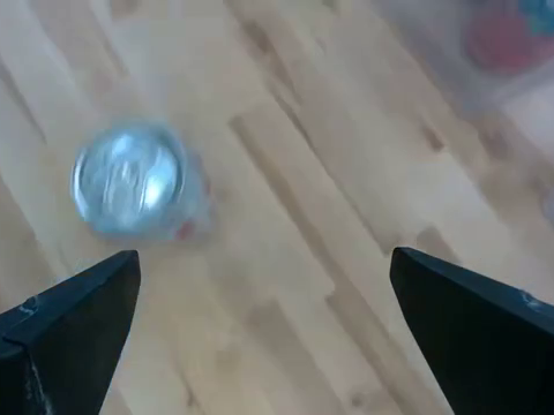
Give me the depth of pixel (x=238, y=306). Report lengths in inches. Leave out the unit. 11.1
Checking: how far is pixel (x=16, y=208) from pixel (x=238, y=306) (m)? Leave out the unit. 0.193
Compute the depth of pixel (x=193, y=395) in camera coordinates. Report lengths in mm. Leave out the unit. 271
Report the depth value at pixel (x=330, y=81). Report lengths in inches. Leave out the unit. 12.1
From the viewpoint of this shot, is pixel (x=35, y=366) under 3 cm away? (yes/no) no
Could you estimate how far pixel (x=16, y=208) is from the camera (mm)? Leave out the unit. 279
